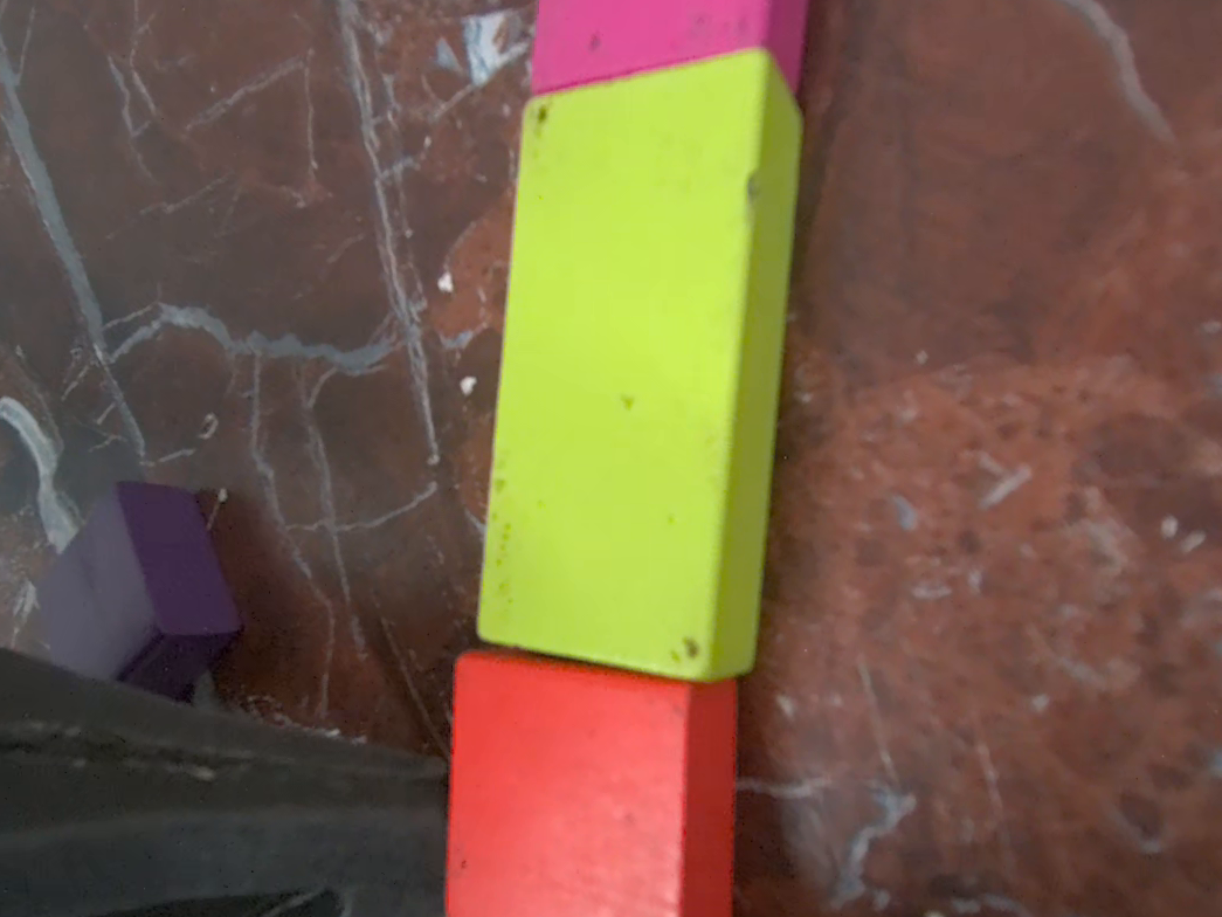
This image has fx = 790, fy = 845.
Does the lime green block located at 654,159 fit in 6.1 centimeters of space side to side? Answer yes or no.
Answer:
Yes
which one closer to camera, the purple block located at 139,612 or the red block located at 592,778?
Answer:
Going with the red block.
